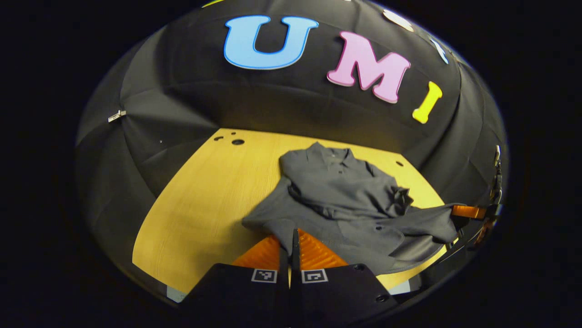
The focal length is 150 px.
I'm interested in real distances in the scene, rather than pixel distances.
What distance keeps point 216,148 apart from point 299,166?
0.338m

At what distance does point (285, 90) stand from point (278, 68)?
0.107 m

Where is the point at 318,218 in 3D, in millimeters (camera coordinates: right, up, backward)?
(62, -128, -297)

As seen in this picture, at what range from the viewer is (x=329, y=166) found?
0.487m

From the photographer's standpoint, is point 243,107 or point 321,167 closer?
point 321,167

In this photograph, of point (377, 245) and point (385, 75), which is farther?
point (385, 75)

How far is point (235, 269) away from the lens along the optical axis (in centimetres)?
6.0

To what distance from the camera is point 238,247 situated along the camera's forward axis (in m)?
0.224

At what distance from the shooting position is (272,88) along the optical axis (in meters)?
0.485

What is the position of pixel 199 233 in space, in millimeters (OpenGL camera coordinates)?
(-188, -156, -228)

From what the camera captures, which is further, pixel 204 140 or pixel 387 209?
pixel 204 140

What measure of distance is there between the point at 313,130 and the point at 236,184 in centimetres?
47.1

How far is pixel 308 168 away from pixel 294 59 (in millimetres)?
443

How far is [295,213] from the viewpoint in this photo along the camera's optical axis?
0.304 metres

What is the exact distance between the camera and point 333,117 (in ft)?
1.978

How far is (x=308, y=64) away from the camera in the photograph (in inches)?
15.87

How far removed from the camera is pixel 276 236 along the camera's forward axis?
118 millimetres
